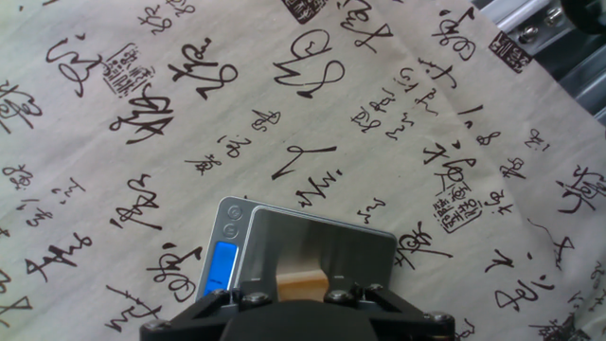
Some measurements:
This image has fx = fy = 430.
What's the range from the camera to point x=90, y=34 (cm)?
29.5 centimeters
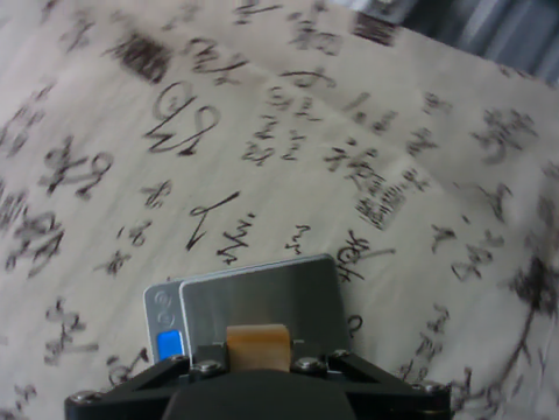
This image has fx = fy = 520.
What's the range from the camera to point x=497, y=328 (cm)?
35.3 centimeters
